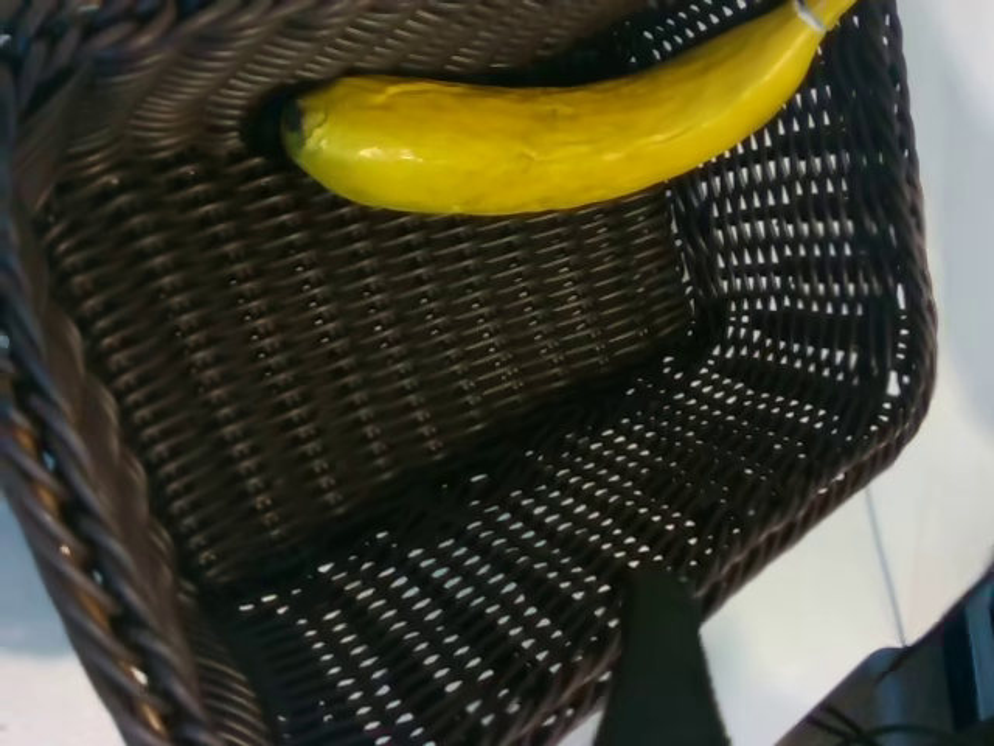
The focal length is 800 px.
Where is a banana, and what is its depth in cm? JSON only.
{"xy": [398, 143], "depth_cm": 18.6}
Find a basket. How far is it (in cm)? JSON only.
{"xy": [347, 462], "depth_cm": 21.3}
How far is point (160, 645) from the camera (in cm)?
13.2
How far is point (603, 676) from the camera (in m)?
0.183
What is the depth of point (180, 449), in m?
0.191
